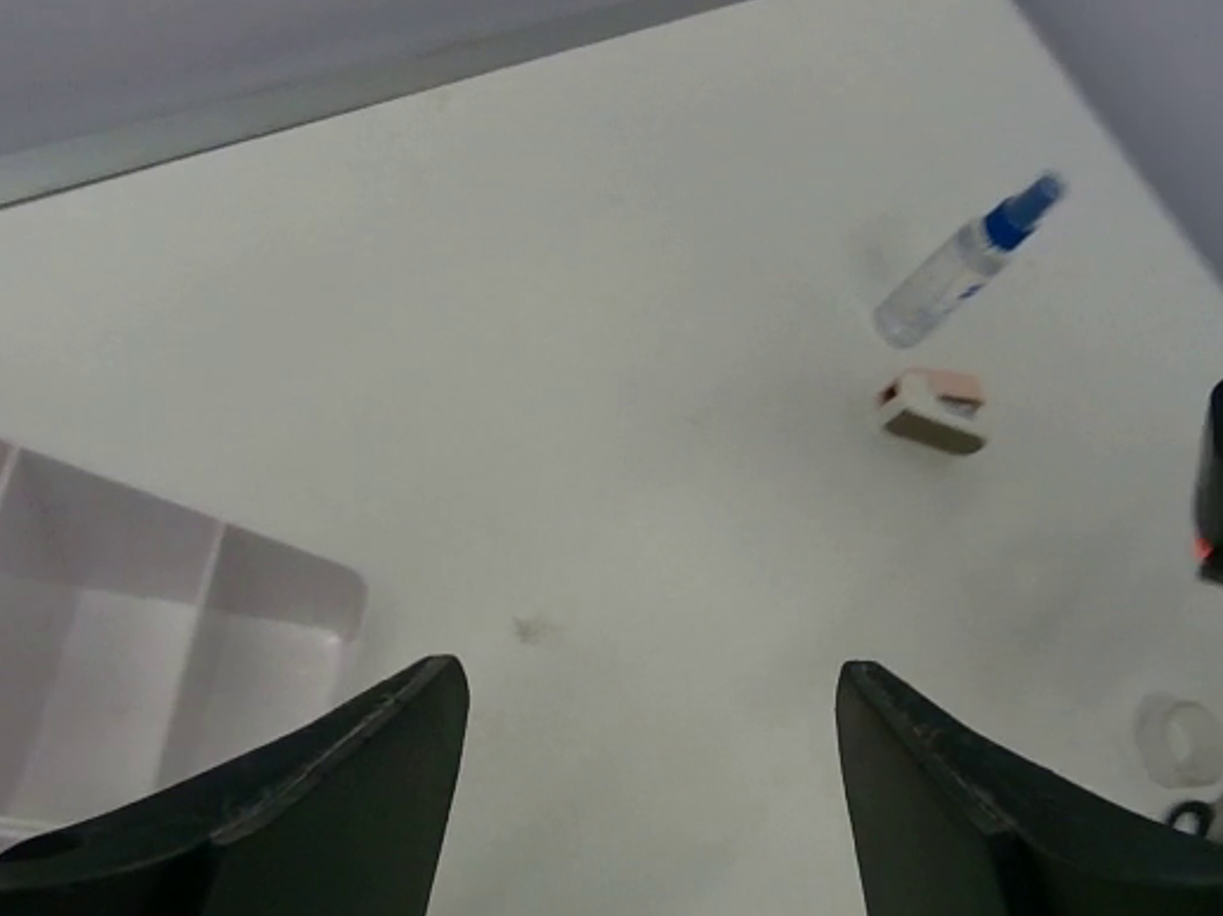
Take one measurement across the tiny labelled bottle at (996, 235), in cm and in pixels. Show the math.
Actual size ≈ 12.7 cm
Endpoints: (883, 338), (1058, 179)
Size in pixels = sqrt((1058 - 883)^2 + (338 - 179)^2) = 236 px
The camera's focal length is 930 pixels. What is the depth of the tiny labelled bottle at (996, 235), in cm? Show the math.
Distance from the camera = focal length * actual size / size in pixels = 930 * 12.7 / 236 = 50.0 cm
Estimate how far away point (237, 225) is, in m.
0.399
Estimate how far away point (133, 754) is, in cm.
32.4
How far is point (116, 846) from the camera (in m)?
0.072
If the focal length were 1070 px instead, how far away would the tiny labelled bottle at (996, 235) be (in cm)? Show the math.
Distance from the camera = focal length * actual size / size in pixels = 1070 * 12.7 / 236 = 57.6 cm
